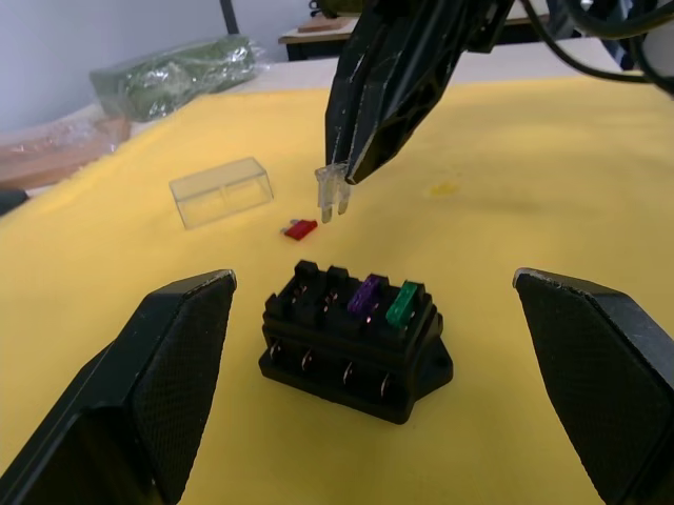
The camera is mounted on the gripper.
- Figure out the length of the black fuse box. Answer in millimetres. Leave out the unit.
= 75
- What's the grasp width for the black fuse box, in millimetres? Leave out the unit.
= 50
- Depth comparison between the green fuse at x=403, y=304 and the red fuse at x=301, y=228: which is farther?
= red fuse
